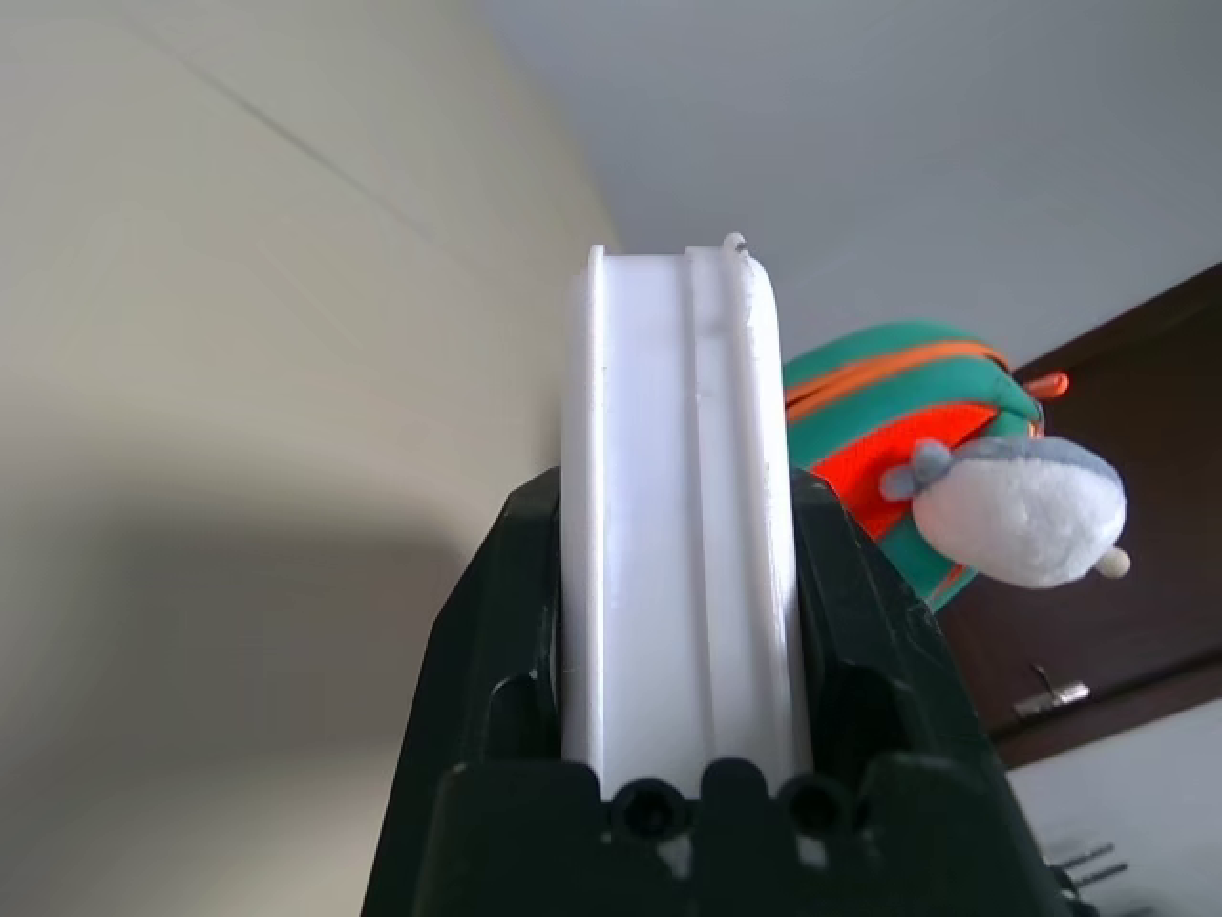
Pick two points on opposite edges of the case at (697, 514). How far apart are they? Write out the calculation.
Physical size ≈ 2.8 cm
Endpoints: (563, 524), (790, 508)
Apparent size = √((790 − 563)² + (524 − 508)²) = 228 px
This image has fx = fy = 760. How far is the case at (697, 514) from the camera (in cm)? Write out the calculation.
Distance from the camera = focal length × physical size / apparent size = 760 × 2.8 / 228 = 9.3 cm
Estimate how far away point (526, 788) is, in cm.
6.5
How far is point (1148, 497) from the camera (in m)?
1.94
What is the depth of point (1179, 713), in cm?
183.5
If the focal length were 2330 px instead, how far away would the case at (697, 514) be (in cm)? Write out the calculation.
Distance from the camera = focal length × physical size / apparent size = 2330 × 2.8 / 228 = 28.6 cm
